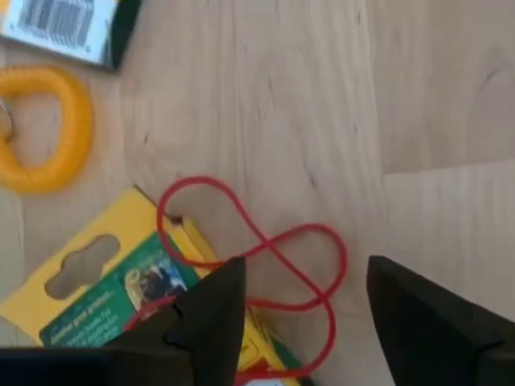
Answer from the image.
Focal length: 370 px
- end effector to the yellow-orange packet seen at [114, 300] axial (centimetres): 1.4
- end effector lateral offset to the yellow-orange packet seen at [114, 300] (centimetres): left 6.5
